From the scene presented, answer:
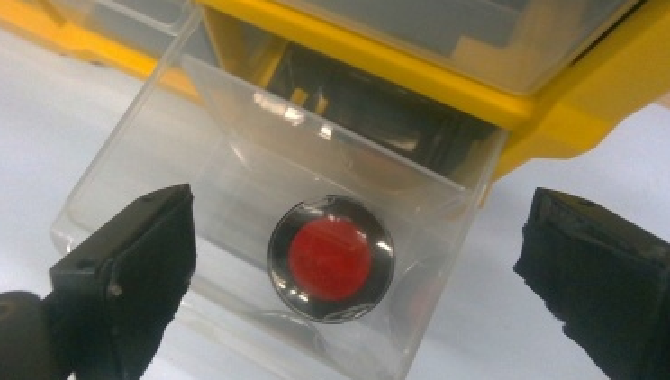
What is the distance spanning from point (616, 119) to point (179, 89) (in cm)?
14.6

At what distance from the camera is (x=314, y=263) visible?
18.9 centimetres

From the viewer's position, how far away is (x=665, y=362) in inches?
2.54

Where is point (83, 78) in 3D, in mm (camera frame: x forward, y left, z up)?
(246, 164, 73)

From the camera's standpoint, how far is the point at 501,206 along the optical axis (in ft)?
0.784

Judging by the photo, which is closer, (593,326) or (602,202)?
(593,326)

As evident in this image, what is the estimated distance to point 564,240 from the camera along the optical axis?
82 millimetres

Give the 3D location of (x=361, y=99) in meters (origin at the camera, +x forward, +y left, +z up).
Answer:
(0.227, -0.015, 0.052)

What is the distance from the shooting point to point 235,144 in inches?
9.37

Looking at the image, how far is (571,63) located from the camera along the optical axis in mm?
103

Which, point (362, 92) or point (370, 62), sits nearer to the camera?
point (370, 62)

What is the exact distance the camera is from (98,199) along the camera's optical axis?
129 mm

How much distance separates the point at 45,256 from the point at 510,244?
0.268 m

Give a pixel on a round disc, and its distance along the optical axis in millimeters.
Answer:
(330, 258), 190 millimeters

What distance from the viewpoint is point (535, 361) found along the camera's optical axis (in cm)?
21.7

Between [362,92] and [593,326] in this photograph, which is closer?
[593,326]

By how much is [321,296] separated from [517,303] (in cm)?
11.7

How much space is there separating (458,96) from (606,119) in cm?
4.0
